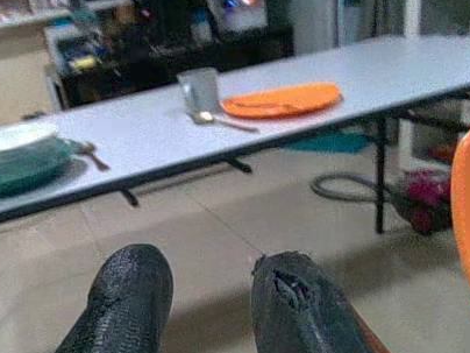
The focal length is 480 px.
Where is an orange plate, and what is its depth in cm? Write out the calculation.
Pixel: (262, 107)
Edge pixels: (224, 110), (339, 94)
Size in pixels = sqrt((339 - 224)^2 + (110 - 94)^2) = 116 px
True size: about 21.6 cm
Depth = focal length * true size / size in pixels = 480 * 21.6 / 116 = 89.4 cm
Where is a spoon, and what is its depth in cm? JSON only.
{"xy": [203, 117], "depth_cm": 88.9}
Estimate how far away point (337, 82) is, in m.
1.009
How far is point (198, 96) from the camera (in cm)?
92.7
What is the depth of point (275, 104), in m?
0.915
